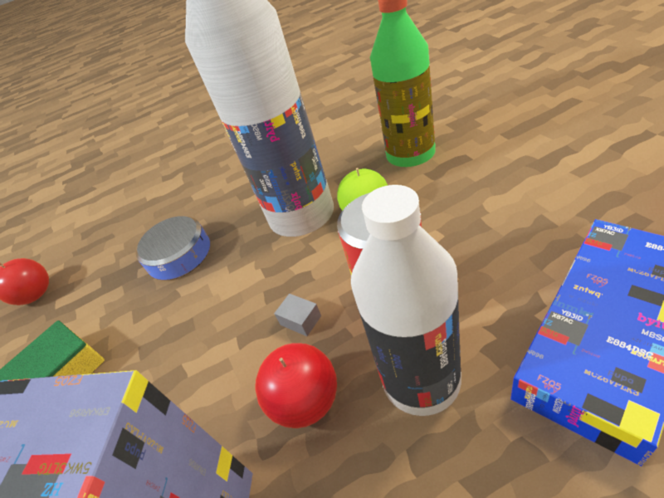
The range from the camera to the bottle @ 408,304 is 24 cm.
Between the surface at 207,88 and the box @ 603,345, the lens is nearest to the box @ 603,345.
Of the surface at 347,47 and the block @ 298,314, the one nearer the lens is the block @ 298,314.
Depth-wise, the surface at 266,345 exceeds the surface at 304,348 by 8 cm.
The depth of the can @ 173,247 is 51 cm.
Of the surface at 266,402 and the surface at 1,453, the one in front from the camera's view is the surface at 1,453.
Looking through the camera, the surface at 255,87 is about 39 cm away.
